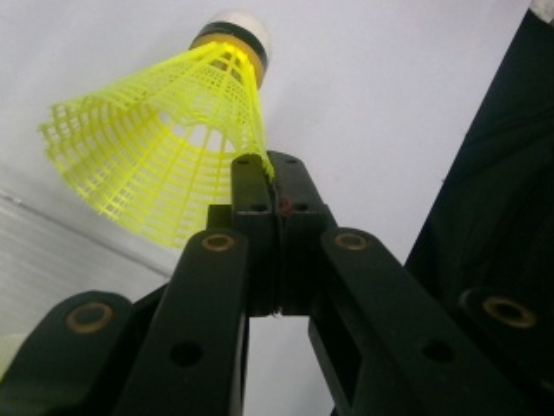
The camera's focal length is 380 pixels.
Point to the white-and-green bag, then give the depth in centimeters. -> I can't tell, because I don't see any white-and-green bag.
Give a pixel on the netting, and its distance along the optical axis in centimeters. -> <163, 151>, 17.4 cm
